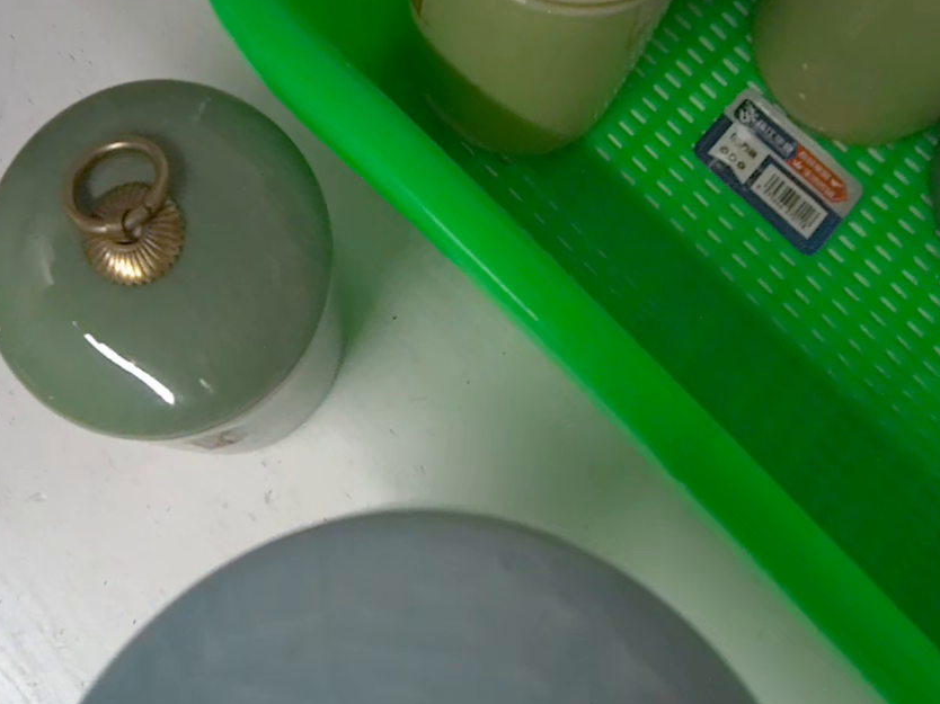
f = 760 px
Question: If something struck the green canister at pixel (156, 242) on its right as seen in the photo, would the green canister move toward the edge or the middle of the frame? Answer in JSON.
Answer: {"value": "the edge"}

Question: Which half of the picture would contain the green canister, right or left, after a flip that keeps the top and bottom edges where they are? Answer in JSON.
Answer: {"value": "right"}

